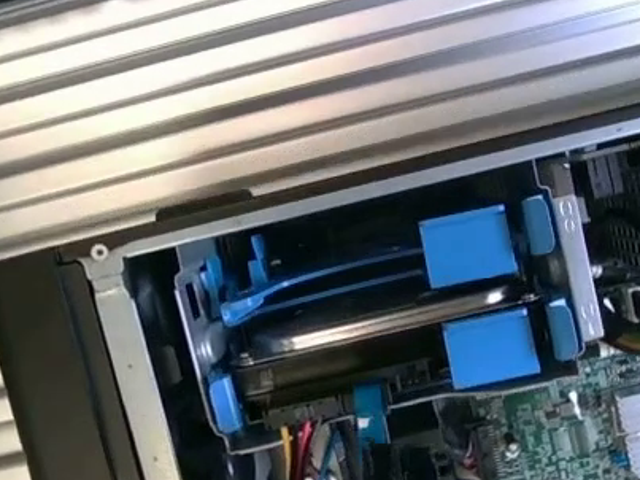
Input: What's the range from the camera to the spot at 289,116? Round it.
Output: 0.35m
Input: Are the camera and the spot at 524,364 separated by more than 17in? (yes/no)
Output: no
